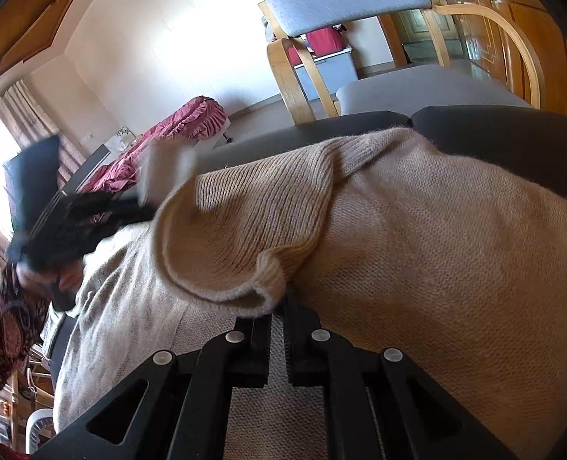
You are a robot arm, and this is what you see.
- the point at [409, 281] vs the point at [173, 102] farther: The point at [173, 102]
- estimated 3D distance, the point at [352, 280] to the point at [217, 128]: 1.91 meters
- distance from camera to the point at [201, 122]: 1.58 meters
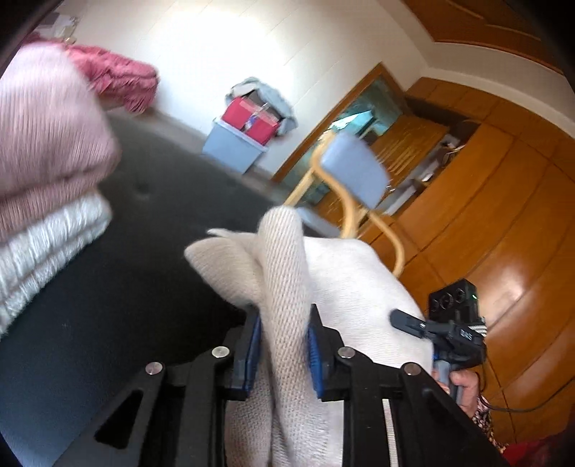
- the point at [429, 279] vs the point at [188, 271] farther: The point at [429, 279]
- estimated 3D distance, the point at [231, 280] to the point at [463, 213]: 1.68 meters
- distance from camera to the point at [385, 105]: 2.23 meters
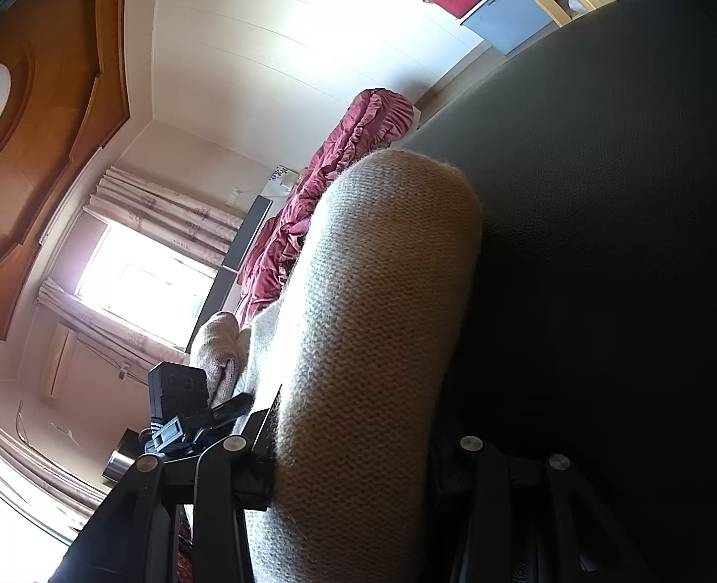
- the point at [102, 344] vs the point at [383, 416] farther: The point at [102, 344]
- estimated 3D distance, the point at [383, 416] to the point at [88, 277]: 3.64 meters
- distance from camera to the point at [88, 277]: 2.30 meters
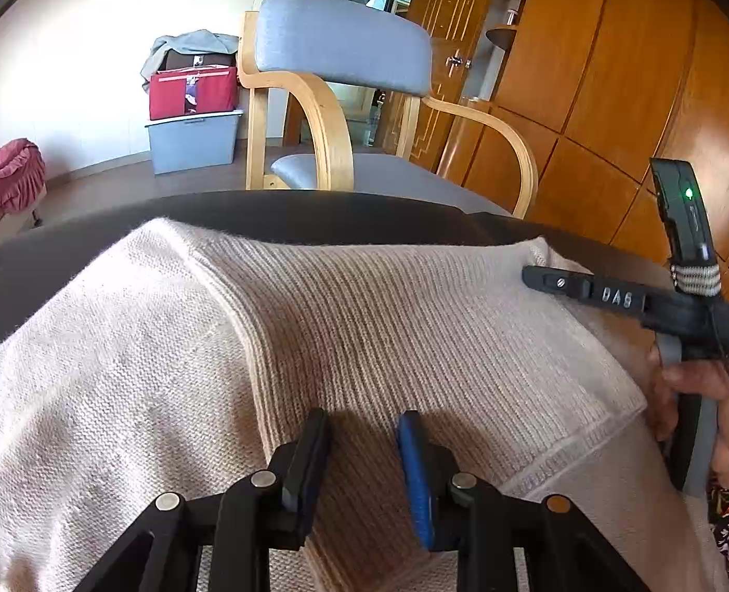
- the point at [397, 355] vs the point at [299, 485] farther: The point at [397, 355]
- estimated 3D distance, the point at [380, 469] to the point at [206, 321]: 0.10 meters
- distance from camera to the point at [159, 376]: 0.11 meters
